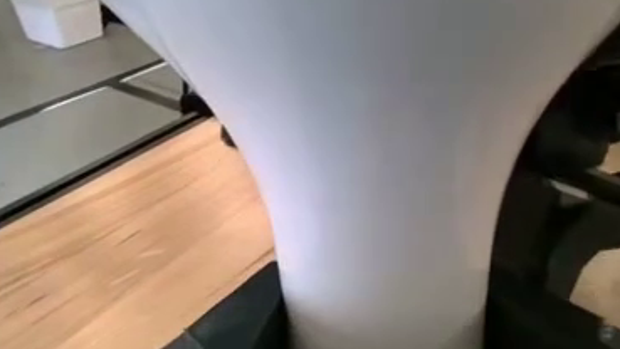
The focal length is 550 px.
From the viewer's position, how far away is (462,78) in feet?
0.198

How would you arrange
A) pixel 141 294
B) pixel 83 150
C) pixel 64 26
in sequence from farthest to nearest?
1. pixel 64 26
2. pixel 83 150
3. pixel 141 294

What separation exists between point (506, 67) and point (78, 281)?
0.748 feet

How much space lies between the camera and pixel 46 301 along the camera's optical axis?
0.763 feet

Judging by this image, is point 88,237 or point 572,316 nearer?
point 572,316

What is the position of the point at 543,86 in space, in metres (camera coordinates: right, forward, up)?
(0.029, 0.068, 0.011)

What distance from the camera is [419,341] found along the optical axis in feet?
0.258

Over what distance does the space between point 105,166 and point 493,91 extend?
0.995 feet

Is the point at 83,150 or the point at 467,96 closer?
the point at 467,96

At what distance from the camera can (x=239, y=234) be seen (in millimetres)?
270

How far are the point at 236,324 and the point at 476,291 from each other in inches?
1.41

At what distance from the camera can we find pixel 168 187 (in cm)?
31.0

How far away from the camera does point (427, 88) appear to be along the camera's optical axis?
0.199ft

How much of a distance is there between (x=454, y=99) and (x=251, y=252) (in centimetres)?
20.6

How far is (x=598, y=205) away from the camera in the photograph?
163 millimetres

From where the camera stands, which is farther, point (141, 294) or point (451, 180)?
point (141, 294)

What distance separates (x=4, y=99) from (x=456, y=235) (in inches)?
89.79

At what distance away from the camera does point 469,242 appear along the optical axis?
0.252 ft

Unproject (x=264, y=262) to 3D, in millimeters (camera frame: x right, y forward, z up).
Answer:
(-21, 252, -41)

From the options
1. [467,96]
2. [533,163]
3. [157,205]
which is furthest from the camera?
[157,205]

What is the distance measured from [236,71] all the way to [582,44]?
0.041 metres

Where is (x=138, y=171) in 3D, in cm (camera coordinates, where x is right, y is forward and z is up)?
(-10.0, 32.4, 0.1)

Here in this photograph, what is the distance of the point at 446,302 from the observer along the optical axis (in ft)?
0.255
